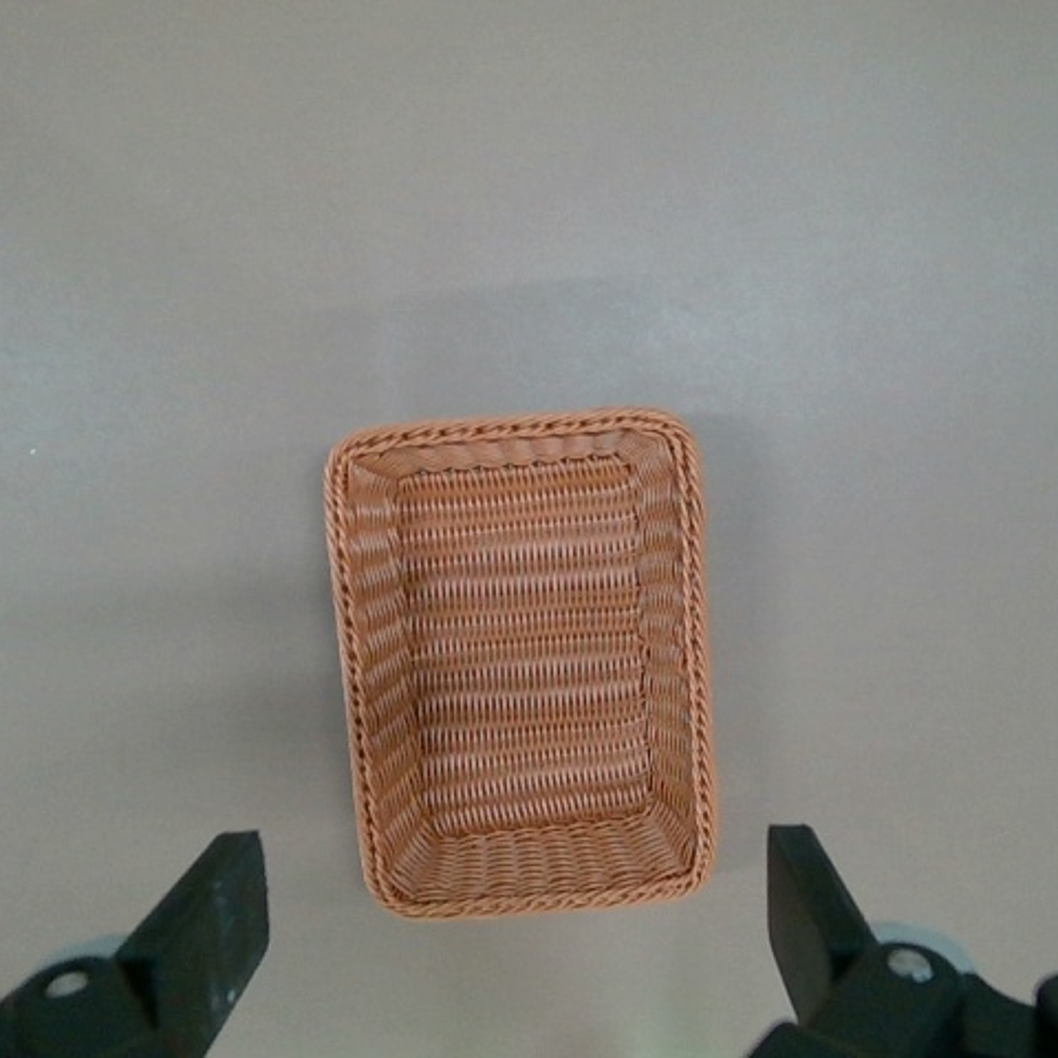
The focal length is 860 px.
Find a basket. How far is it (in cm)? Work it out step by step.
Pixel: (516, 556)
Edge pixels: (508, 419), (541, 909)
Apparent size = √((541 − 508)² + (909 − 419)²) = 491 px
True size ≈ 34.0 cm
Distance = focal length × true size ÷ apparent size = 860 × 34.0 ÷ 491 = 59.6 cm
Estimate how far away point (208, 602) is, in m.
0.616
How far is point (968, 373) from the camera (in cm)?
60.5
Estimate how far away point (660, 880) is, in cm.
59.7
